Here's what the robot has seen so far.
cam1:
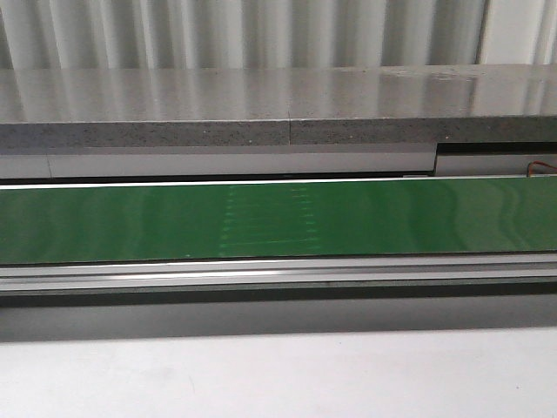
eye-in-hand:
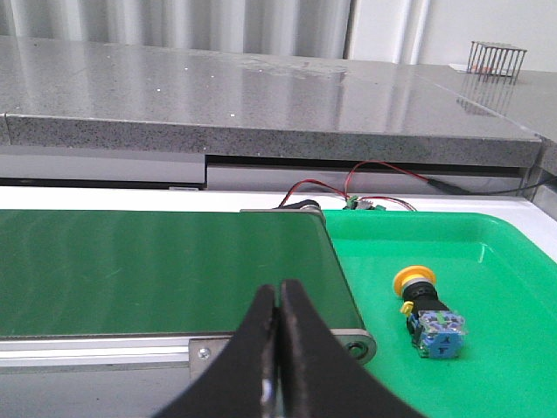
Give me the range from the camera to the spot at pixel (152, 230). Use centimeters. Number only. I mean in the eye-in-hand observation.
35.3

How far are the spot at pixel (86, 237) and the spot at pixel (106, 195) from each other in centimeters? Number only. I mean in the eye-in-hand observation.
21.7

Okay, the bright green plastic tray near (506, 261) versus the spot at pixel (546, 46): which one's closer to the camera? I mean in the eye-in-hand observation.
bright green plastic tray near (506, 261)

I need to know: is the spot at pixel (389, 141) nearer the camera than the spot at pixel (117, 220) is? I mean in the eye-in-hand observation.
No

